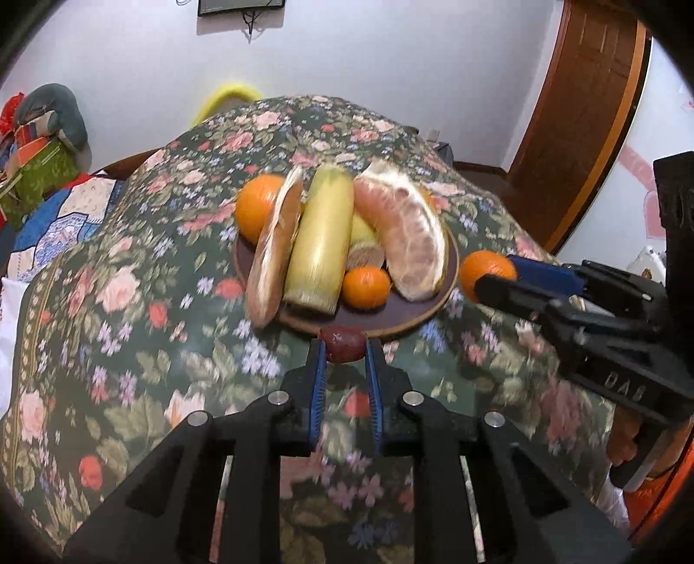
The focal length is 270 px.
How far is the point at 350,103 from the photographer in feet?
1.854

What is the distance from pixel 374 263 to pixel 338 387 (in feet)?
0.317

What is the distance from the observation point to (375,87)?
1.204 m

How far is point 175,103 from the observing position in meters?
0.894

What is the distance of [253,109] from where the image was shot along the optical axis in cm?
46.0

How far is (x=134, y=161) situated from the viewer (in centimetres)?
56.8

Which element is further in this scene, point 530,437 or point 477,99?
point 477,99

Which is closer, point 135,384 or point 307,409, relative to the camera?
point 307,409

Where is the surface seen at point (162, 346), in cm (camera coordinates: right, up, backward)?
(-12.7, -4.6, -14.6)

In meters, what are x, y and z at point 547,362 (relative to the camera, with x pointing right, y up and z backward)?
(0.171, -0.071, -0.173)

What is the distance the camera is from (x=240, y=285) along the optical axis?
0.188 metres

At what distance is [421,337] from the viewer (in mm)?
180

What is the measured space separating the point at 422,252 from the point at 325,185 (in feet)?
0.278

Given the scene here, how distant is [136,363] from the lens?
0.131 metres

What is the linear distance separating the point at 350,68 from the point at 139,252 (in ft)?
4.635

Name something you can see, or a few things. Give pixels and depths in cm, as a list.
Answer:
- brown plate (438, 300): 18.7 cm
- small mandarin (365, 286): 17.5 cm
- yellow-green stalk (324, 237): 17.4 cm
- bread roll (278, 248): 15.4 cm
- small dark red fruit (342, 342): 12.5 cm
- pomelo wedge (403, 234): 19.0 cm

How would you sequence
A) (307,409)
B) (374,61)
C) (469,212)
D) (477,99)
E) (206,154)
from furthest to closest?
1. (477,99)
2. (374,61)
3. (206,154)
4. (469,212)
5. (307,409)

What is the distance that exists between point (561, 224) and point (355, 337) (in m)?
1.387
